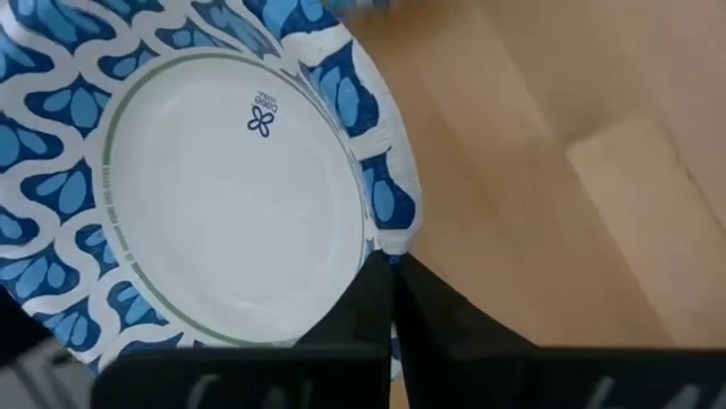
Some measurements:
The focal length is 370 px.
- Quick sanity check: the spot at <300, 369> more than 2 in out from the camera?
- No.
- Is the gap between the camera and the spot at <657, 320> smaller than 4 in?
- No.
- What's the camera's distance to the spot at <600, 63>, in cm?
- The camera sees the spot at <600, 63> at a depth of 19.4 cm.
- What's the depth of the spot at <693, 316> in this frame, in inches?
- The spot at <693, 316> is at a depth of 8.2 in.
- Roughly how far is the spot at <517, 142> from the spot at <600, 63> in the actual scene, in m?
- The vector from the spot at <517, 142> to the spot at <600, 63> has a length of 0.057 m.
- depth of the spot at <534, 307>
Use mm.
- The spot at <534, 307> sits 228 mm from the camera.
